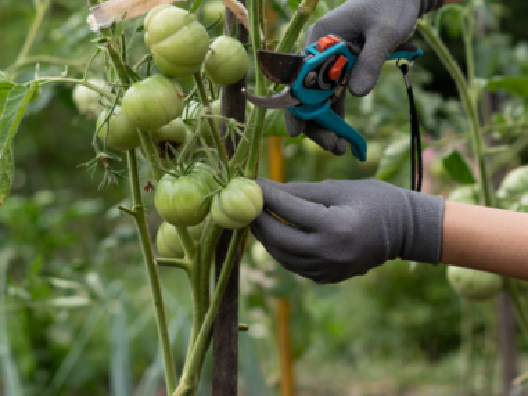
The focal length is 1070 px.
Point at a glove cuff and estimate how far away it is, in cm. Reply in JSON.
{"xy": [423, 229], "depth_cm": 106.5}
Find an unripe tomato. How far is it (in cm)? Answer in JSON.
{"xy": [176, 40], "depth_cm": 90.3}
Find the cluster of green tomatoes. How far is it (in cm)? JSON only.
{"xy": [172, 129], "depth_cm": 98.5}
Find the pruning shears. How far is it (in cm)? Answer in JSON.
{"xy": [319, 85], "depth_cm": 99.0}
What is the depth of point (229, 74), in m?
0.95
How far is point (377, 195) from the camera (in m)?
1.06
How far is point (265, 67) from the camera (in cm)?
95.2
